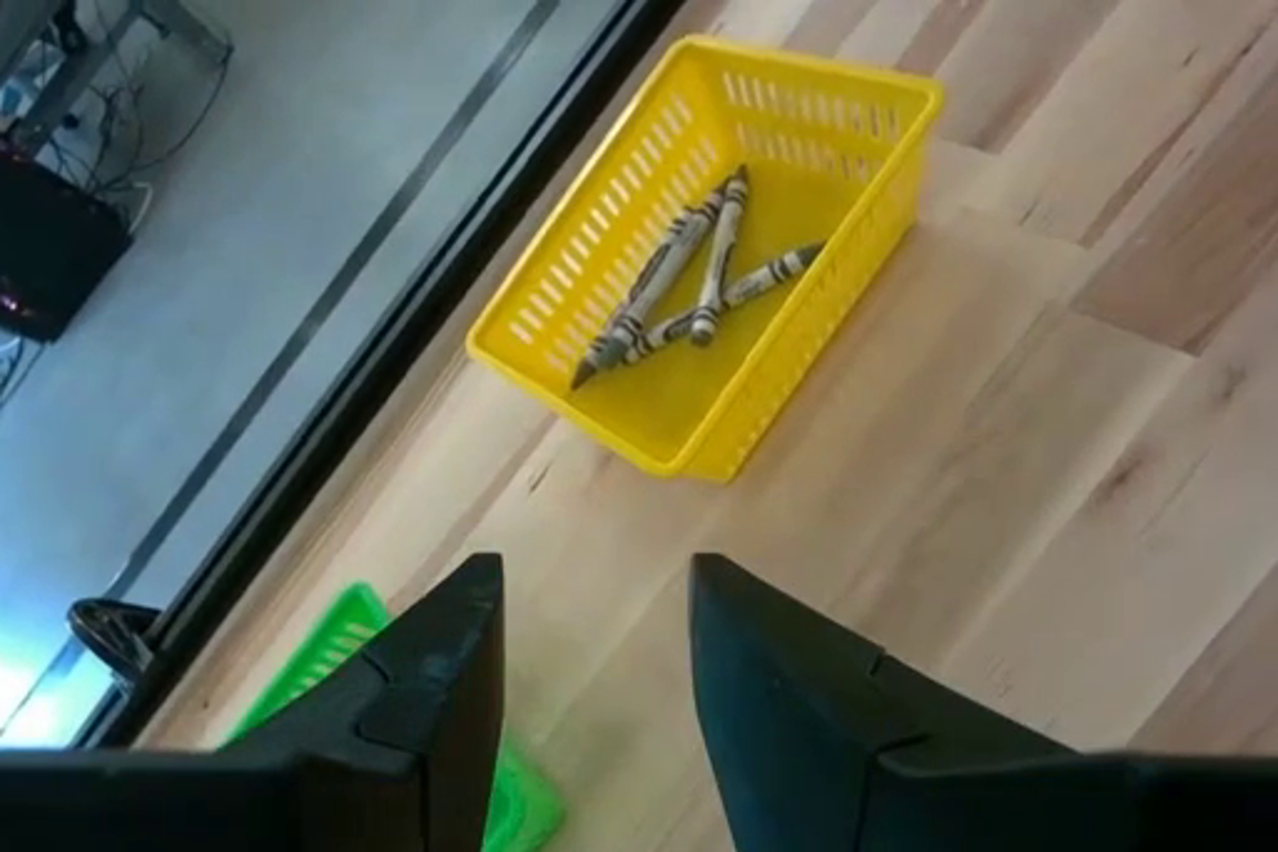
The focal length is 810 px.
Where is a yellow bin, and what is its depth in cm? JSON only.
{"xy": [820, 120], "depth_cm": 29.3}
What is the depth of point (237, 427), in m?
1.981
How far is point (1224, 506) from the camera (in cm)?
22.2
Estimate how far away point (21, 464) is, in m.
2.502
